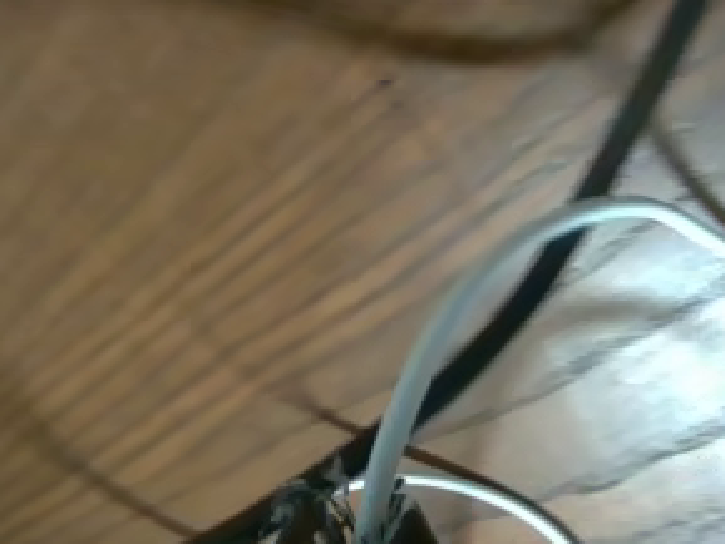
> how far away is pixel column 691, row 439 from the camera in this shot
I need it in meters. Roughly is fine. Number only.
0.16
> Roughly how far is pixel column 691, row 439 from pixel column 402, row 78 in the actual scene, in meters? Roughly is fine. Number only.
0.09
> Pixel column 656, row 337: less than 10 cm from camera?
no
